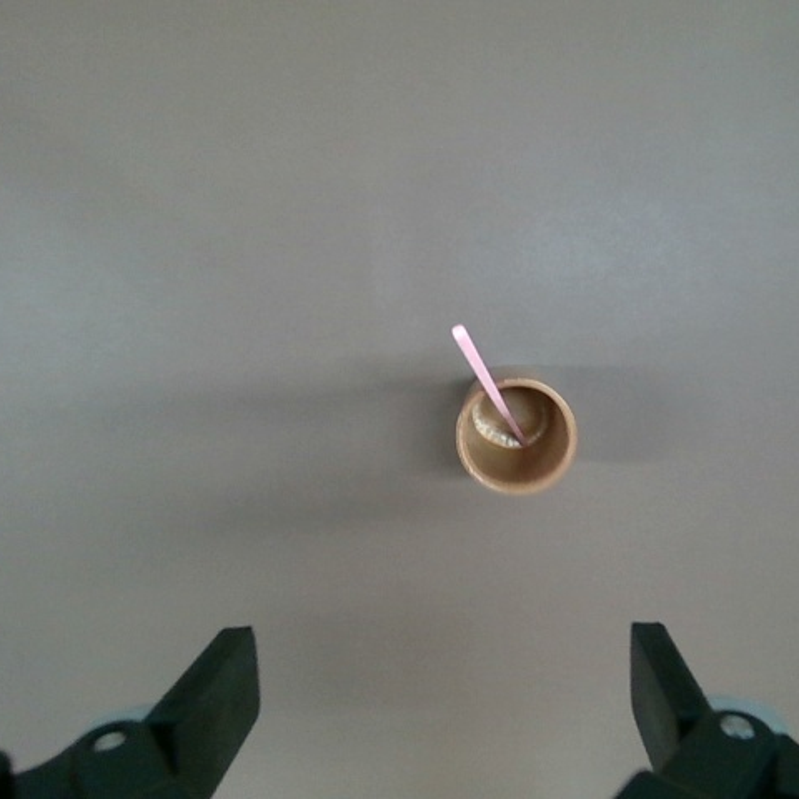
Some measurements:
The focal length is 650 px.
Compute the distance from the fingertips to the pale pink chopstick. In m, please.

0.33

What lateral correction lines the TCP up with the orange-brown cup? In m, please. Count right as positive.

+0.03

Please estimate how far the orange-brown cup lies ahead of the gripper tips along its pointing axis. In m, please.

0.34

